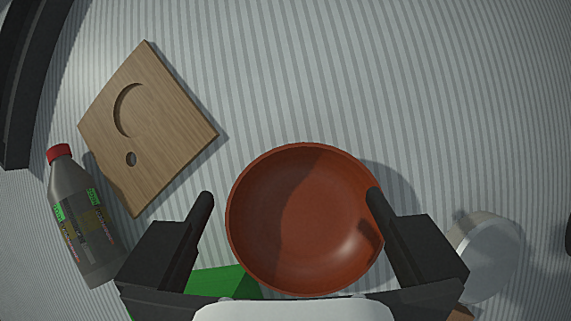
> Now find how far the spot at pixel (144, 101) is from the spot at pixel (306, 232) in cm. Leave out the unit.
19.2
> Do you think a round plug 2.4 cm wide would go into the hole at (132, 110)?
Yep.
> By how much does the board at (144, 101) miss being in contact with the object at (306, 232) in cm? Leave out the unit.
4.5
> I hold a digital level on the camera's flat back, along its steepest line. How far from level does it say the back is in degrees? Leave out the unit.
7
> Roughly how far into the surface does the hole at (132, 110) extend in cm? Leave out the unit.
0.5
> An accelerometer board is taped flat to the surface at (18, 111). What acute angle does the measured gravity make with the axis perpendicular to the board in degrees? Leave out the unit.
90
